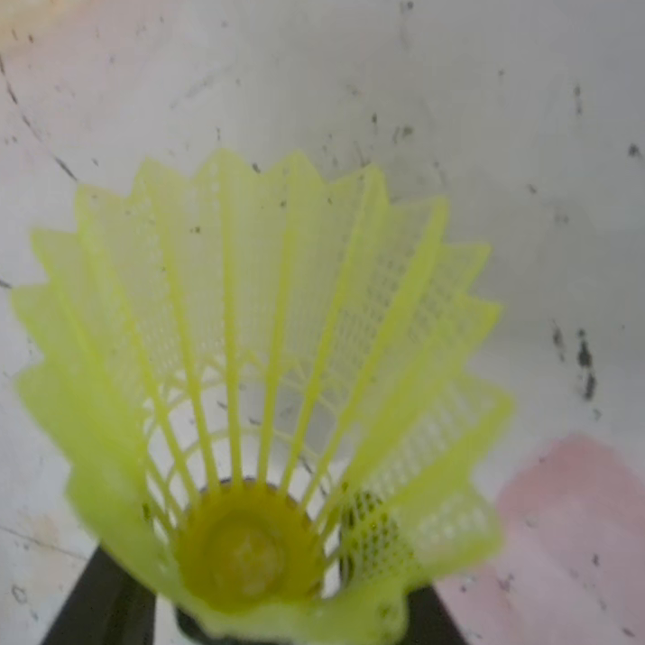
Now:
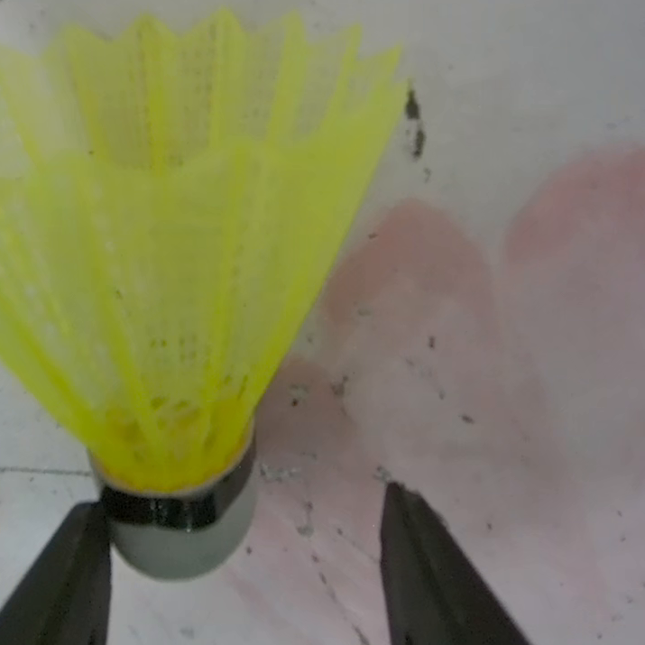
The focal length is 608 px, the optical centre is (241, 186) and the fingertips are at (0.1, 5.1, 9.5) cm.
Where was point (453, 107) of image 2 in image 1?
[623, 361]
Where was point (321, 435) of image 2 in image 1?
[487, 621]
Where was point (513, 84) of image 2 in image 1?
out of view
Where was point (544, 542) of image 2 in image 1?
out of view
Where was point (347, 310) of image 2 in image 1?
[516, 519]
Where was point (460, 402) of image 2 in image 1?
[621, 616]
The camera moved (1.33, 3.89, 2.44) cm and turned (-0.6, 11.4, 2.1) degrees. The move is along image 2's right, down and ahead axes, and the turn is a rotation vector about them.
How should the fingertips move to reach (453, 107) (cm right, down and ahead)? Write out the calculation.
Same point in image 1: (623, 361)
Lens distortion: small, but non-square pixels can throw off triangulation
Depth: about 10.0 cm
Right of the camera = (x - centre x) * depth / focal length = (453 - 241) * 10.0 / 608 = 3.5 cm
Down from the camera = (y - centre y) * depth / focal length = (107 - 186) * 10.0 / 608 = -1.3 cm
From the fingertips = (right, down, depth) - fingertips = (3.5, -1.3, 10.0) - (0.1, 5.1, 9.5) = (3.4, -6.4, 0.5) cm
Is that point where the fingertips would close? no
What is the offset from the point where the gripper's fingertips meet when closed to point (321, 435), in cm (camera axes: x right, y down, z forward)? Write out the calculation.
Same point in image 1: (487, 621)
Lens distortion: small, but non-square pixels can throw off triangulation
Depth: about 11.0 cm
Right of the camera: about 1.5 cm
Down from the camera: about 4.2 cm
From the fingertips = (right, down, depth) - fingertips = (1.5, 4.2, 11.0) - (0.1, 5.1, 9.5) = (1.4, -0.9, 1.5) cm
Is that point where the fingertips would close? no
